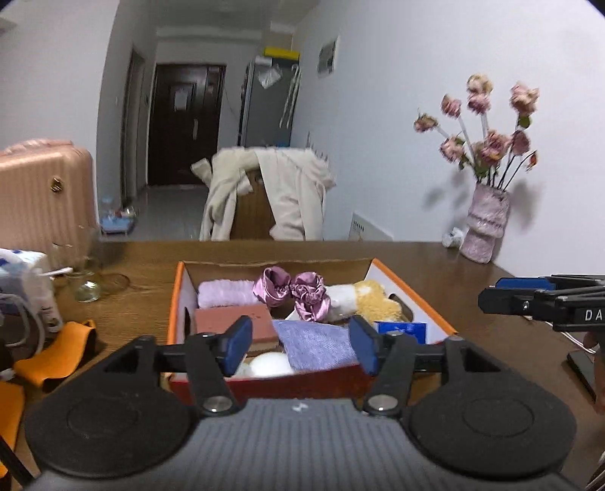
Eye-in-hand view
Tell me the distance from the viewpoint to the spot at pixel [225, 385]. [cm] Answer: Depth: 7 cm.
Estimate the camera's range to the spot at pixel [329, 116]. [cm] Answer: Depth: 202 cm.
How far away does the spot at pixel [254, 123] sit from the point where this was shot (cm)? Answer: The spot at pixel [254, 123] sits about 280 cm away.
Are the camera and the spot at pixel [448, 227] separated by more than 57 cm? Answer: Yes
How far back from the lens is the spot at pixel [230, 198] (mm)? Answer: 1106 mm.
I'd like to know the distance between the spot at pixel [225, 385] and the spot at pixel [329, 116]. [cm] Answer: Roughly 224 cm in a straight line.
